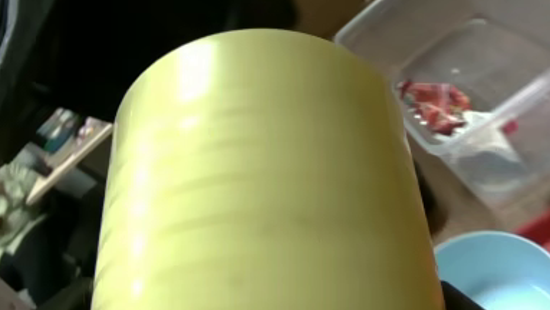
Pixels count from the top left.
Q: How far does the surface at (102, 111) lie from the point of view of this shot? Answer in a sentence.
A: The surface at (102, 111) appears at a camera distance of 16.8 cm.
Q: whats closer to the camera the surface at (177, 55) or the surface at (99, 181)
Answer in a sentence.
A: Of the surface at (177, 55) and the surface at (99, 181), nearest the camera position is the surface at (177, 55).
Q: Guess how far the surface at (451, 197) is from the lens. Answer in a sentence.
A: From the viewpoint of this photo, the surface at (451, 197) is 45.6 cm away.
Q: From where this photo was taken, how far away is the surface at (42, 172)? Answer in a sentence.
A: The estimated depth of the surface at (42, 172) from the camera is 214.2 cm.
Q: How much distance separates the camera from the surface at (501, 42)? Answer in a sentence.
A: The depth of the surface at (501, 42) is 54.6 cm.
